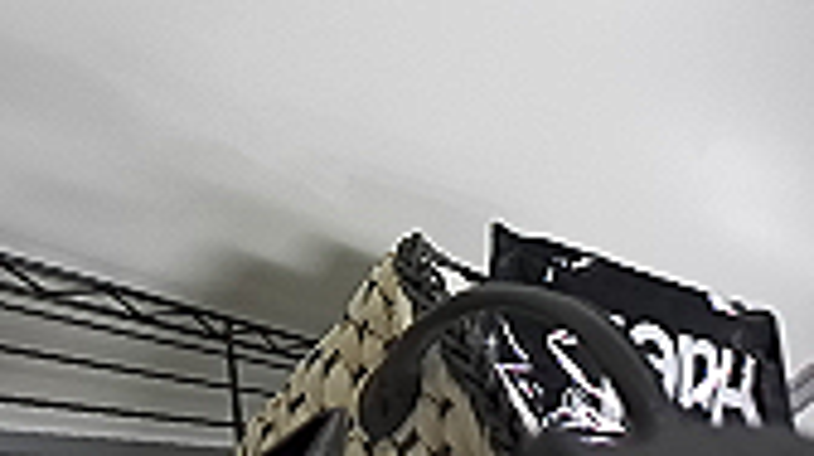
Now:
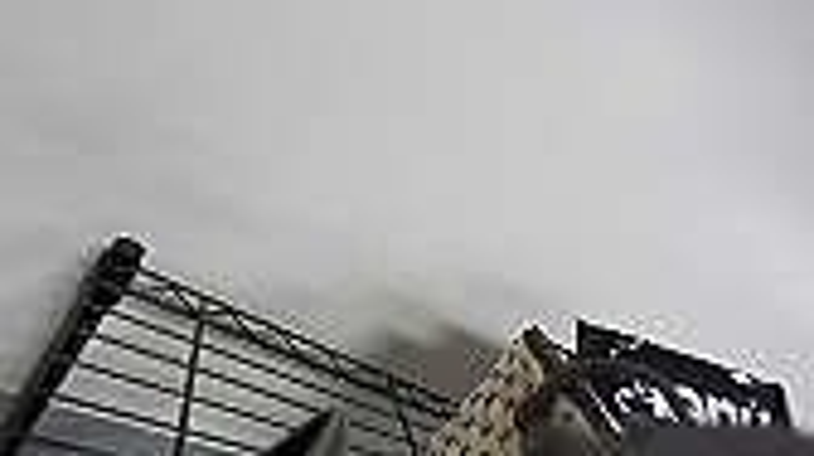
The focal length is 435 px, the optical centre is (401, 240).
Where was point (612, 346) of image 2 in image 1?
[549, 264]
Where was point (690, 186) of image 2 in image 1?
[667, 48]
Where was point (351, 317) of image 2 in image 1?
[162, 230]
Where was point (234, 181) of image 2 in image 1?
out of view
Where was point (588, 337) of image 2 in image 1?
[511, 251]
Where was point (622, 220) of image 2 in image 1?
[574, 93]
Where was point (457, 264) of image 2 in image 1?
[330, 149]
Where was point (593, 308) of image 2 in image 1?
[530, 218]
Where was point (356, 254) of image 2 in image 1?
[145, 124]
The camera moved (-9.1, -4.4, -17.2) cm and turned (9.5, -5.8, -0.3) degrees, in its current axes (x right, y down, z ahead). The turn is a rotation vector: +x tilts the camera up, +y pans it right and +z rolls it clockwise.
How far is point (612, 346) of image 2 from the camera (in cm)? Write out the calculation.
In image 1: (549, 264)
Lens distortion: small
Corrected for the turn = (549, 264) rotated by (-9.5, 5.8, 0.3) degrees = (604, 341)
Disparity in x = 604 - 612 = -8 px, too small to triangulate
Depth ~ 43.4 cm
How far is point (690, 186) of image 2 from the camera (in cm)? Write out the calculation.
In image 1: (667, 48)
Lens distortion: small
Corrected for the turn = (667, 48) rotated by (-9.5, 5.8, 0.3) degrees = (714, 121)
Disparity in y = 121 - 186 = -65 px
Pixels from centre = 121 - 240 = -119 px
Depth = (focal length * move down - pixels from centre * move ahead) / disparity = (435 * (-4.4) - (-119) * (-17.2)) / (-65) = (-1914 - 2046.8) / (-65) = -3960.8 / (-65) = 60.9 cm
